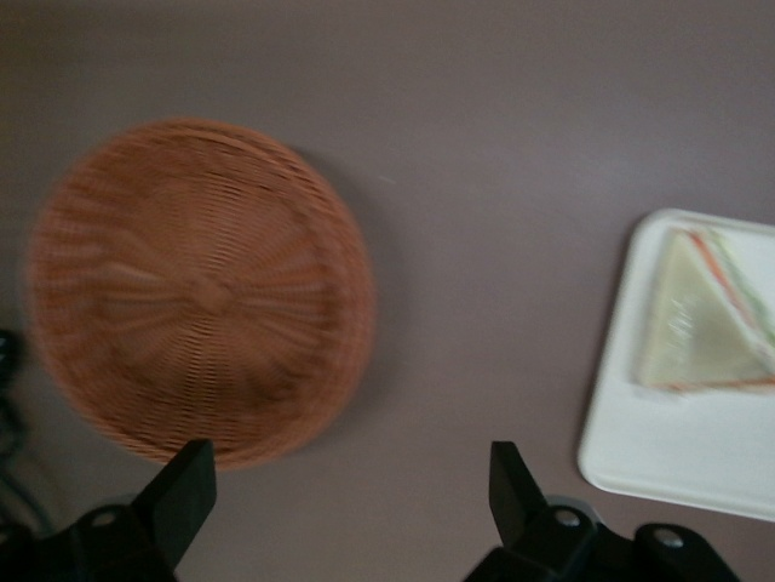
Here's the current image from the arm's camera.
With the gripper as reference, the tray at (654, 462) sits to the right.
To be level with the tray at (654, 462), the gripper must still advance 10.1 inches.
